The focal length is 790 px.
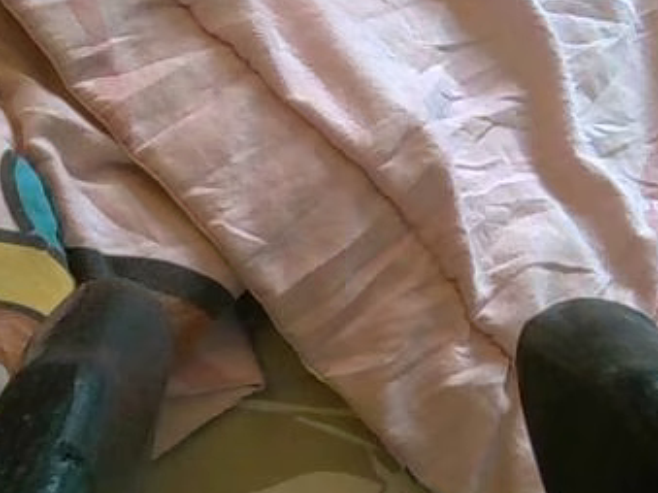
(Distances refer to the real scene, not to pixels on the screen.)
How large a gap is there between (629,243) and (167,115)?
0.18 meters

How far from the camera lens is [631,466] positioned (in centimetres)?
7.2

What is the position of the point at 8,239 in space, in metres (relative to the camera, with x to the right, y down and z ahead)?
(-0.092, -0.002, 0.222)

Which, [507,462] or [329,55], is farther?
[329,55]

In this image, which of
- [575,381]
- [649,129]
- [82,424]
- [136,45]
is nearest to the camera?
[82,424]

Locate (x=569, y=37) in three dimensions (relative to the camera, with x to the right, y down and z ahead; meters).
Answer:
(0.107, -0.093, 0.363)

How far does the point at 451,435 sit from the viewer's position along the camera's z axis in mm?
269

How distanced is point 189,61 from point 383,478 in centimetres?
16.5

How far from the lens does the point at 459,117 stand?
0.32 meters

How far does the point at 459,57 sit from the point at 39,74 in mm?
175

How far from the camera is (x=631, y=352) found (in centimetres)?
8.4

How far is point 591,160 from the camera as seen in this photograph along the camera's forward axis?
32.6 centimetres

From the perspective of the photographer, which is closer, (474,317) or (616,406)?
(616,406)

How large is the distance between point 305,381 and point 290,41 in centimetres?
12.5

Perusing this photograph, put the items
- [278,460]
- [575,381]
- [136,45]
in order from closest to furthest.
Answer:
1. [575,381]
2. [136,45]
3. [278,460]

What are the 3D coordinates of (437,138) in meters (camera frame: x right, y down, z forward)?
(0.038, -0.037, 0.281)

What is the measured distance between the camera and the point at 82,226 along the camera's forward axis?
9.42 inches

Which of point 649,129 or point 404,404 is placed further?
point 649,129

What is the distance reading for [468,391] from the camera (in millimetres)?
270

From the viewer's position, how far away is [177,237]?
254mm

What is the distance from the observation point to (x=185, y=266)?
9.88 inches

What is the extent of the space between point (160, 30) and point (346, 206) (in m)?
0.09

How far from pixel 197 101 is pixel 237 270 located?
59mm
